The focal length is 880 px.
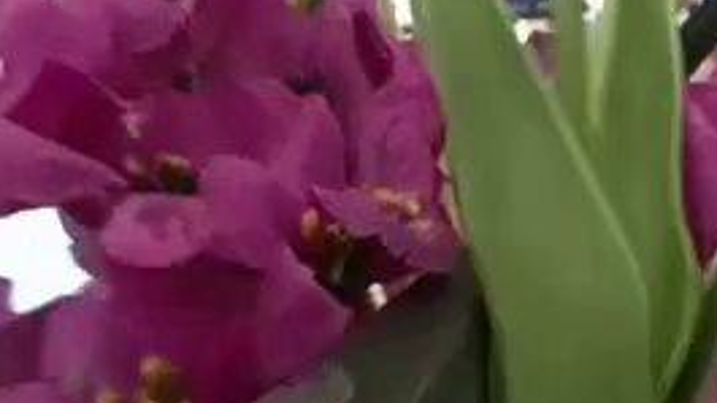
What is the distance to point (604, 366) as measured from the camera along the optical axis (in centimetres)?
9.1

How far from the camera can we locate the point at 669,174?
3.70 inches

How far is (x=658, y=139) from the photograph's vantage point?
9.3 cm

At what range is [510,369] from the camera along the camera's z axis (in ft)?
0.304

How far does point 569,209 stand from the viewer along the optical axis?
0.087 meters

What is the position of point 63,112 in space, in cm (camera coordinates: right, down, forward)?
(-3.4, -1.1, 11.2)

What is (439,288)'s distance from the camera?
92 millimetres

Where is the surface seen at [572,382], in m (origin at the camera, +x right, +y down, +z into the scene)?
(0.023, 0.019, 0.092)

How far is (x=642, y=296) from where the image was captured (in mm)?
89

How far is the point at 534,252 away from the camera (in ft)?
0.291

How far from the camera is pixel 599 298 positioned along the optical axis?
0.291 feet
